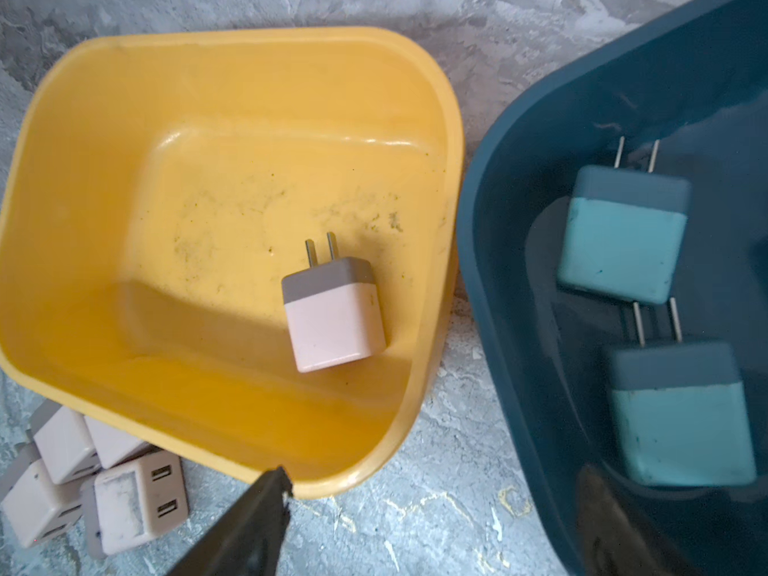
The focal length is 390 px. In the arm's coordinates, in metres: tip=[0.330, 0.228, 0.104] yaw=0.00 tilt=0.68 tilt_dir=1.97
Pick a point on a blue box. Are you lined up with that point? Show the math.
Blue box: pixel (740, 65)
Where the gripper would land if lowered vertically: (500, 422)
Error right in the image ≈ 0.098 m
Error up in the image ≈ 0.132 m
Image right, in the arm's axes = (cos(yaw), sin(yaw)) = (cos(0.00), sin(0.00)) = (1.000, 0.000)
Image up, in the arm's axes = (-sin(yaw), cos(yaw)) = (0.000, 1.000)
Move = error right × image right + error up × image up = 0.098 × (1.000, 0.000) + 0.132 × (0.000, 1.000) = (0.098, 0.132) m
New position = tip + move = (0.330, 0.228) + (0.098, 0.132) = (0.428, 0.360) m
Length of the move = √(0.098² + 0.132²) = 0.164 m
Lined up (within 0.02 m)? 0.164 ≥ 0.02, so no
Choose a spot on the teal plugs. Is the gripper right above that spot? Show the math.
Teal plugs: pixel (623, 251)
Where the gripper would land if lowered vertically: (500, 422)
Error right in the image ≈ 0.053 m
Error up in the image ≈ 0.067 m
Image right, in the arm's axes = (cos(yaw), sin(yaw)) = (cos(0.00), sin(0.00)) = (1.000, 0.000)
Image up, in the arm's axes = (-sin(yaw), cos(yaw)) = (0.000, 1.000)
Move = error right × image right + error up × image up = 0.053 × (1.000, 0.000) + 0.067 × (0.000, 1.000) = (0.053, 0.067) m
New position = tip + move = (0.330, 0.228) + (0.053, 0.067) = (0.383, 0.295) m
Length of the move = √(0.053² + 0.067²) = 0.085 m
Lined up (within 0.02 m)? 0.085 ≥ 0.02, so no
